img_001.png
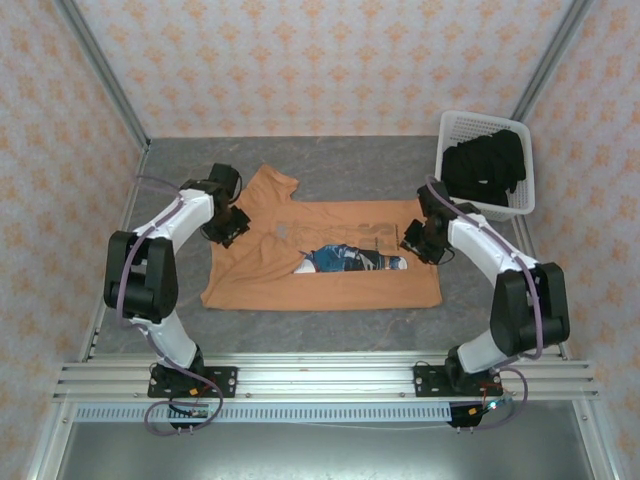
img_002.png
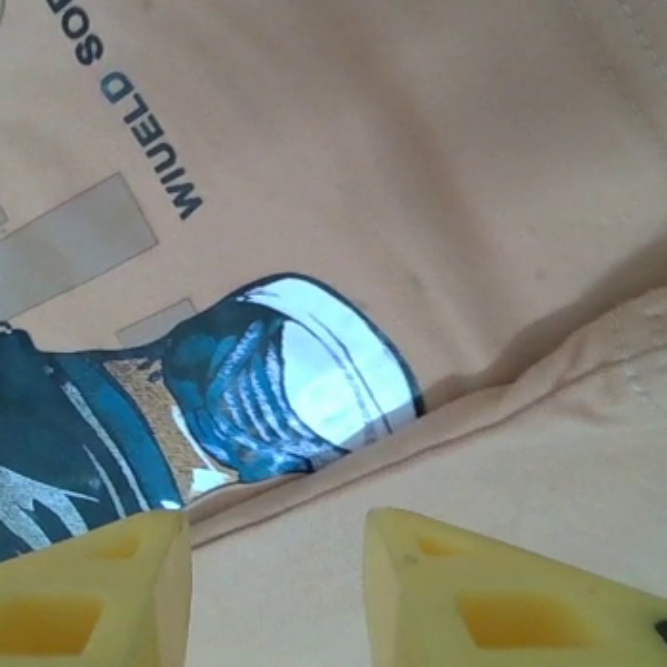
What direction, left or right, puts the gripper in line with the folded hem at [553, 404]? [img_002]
right
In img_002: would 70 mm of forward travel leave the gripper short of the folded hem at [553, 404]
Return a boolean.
false
